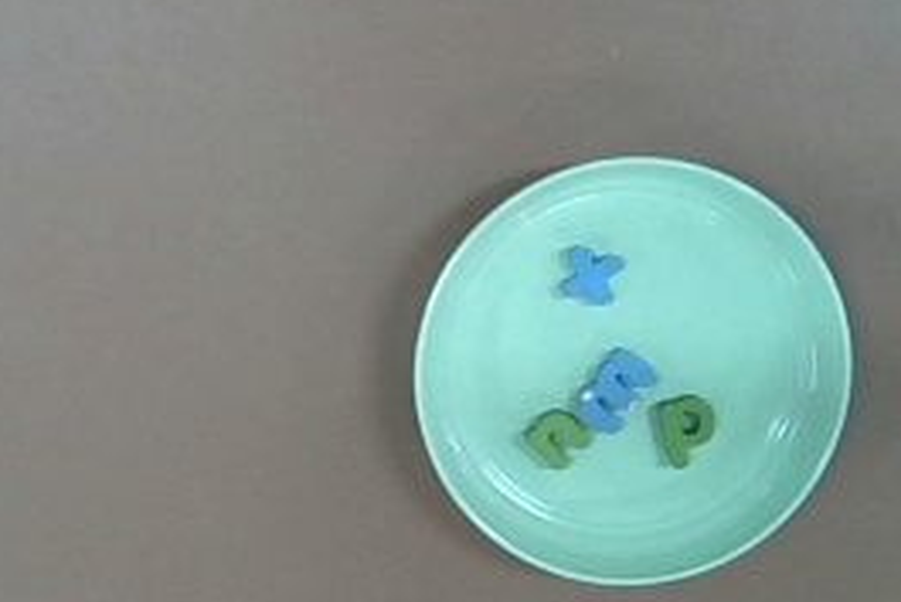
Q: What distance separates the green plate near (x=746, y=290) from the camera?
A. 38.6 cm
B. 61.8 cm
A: B
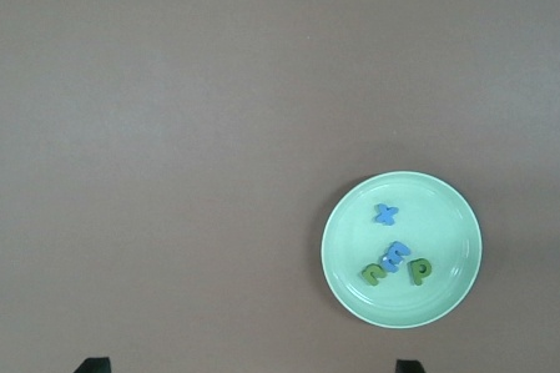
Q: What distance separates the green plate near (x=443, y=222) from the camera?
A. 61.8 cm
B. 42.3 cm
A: A
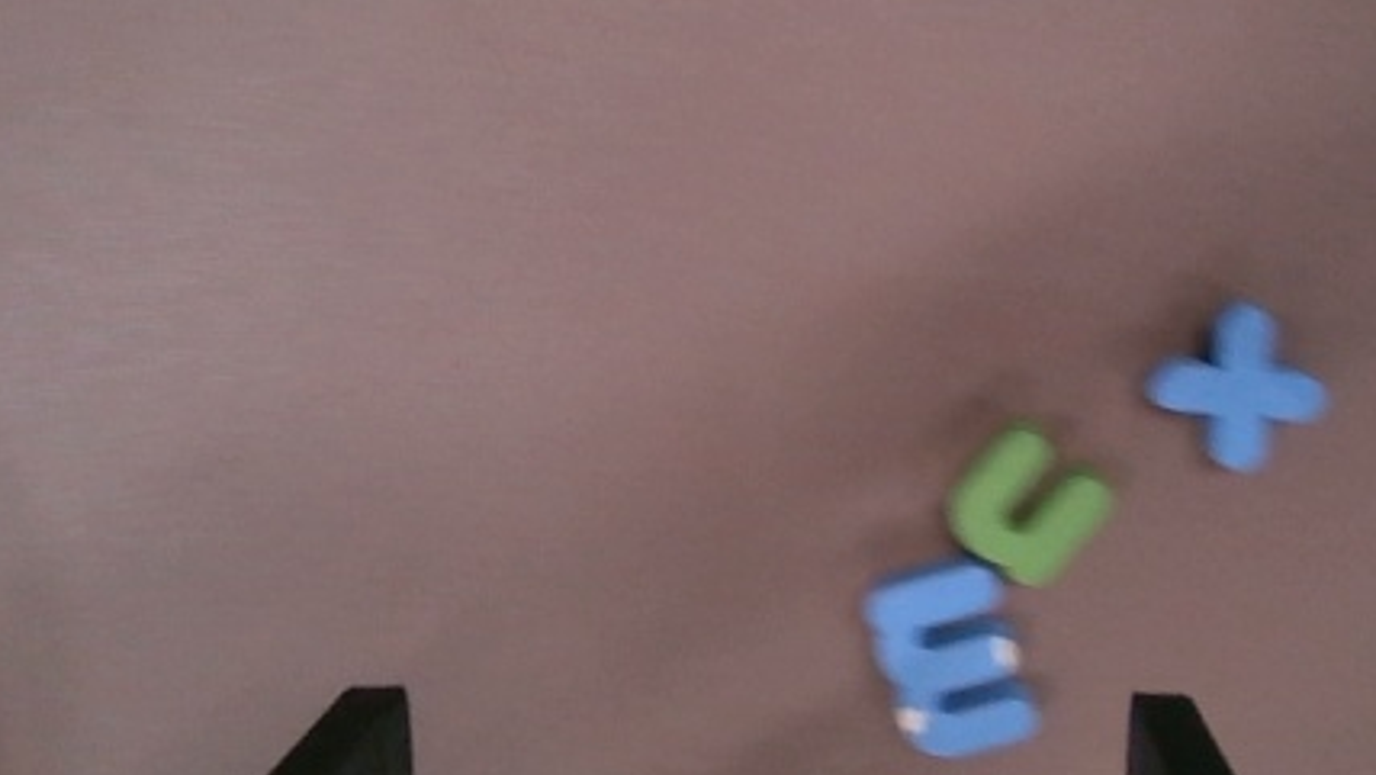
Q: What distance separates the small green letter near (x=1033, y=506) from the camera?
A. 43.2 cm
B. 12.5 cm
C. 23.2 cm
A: C
